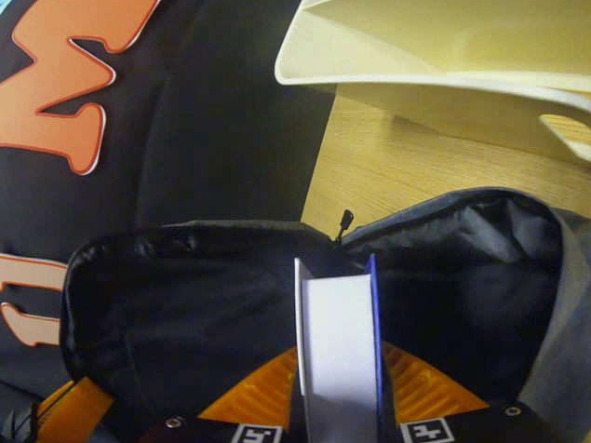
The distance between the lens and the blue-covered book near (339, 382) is 0.10 m.
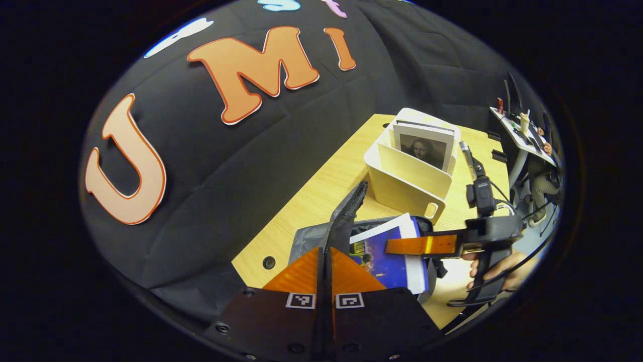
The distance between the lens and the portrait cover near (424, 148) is 0.35 m.
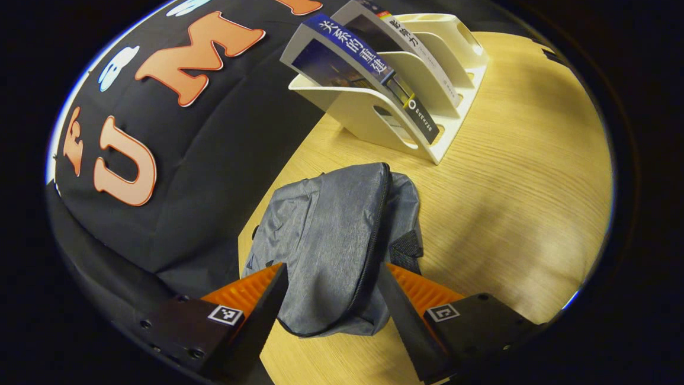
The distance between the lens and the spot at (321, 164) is 0.46 m.
